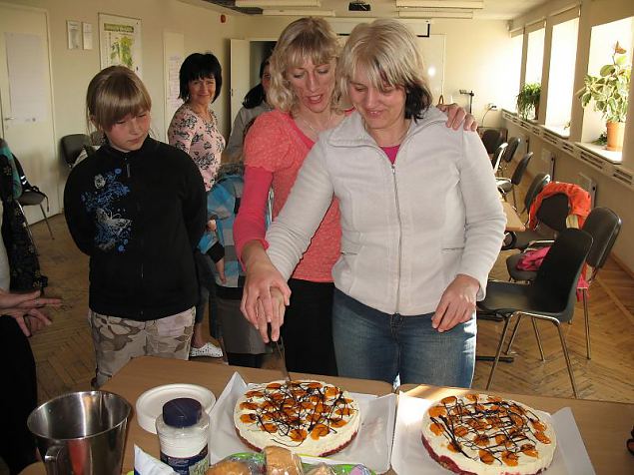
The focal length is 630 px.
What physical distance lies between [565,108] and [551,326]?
6037mm

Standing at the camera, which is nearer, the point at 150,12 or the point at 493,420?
the point at 493,420

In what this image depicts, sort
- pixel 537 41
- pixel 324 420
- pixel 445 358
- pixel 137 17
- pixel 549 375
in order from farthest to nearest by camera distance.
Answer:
pixel 537 41
pixel 137 17
pixel 549 375
pixel 445 358
pixel 324 420

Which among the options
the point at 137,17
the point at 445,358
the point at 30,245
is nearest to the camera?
the point at 445,358

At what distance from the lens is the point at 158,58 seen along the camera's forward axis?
943cm

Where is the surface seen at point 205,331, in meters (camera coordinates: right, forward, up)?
(-0.68, 3.82, -0.57)

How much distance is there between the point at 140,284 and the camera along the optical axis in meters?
2.05

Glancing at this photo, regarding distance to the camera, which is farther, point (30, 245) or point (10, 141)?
point (10, 141)

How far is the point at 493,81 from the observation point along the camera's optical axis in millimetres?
12836

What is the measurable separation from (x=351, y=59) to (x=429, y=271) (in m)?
0.53

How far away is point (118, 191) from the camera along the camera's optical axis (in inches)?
79.0

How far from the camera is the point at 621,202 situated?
546 cm

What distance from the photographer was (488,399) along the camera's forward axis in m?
1.32

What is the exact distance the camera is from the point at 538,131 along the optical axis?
9062 mm

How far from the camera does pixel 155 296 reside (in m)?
2.07

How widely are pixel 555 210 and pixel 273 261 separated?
301cm

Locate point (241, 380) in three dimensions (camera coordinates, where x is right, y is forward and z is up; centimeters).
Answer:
(-17, 141, -32)

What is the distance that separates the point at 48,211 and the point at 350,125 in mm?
5888

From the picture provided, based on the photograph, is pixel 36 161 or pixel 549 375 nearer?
pixel 549 375

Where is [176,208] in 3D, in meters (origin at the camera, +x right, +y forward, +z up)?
(-0.47, 2.10, 0.10)

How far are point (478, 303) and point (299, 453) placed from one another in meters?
2.02

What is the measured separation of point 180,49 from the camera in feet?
33.7

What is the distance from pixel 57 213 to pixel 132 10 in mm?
3302
